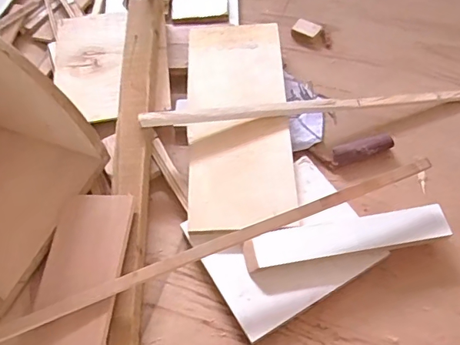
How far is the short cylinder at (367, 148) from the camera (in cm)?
77.5
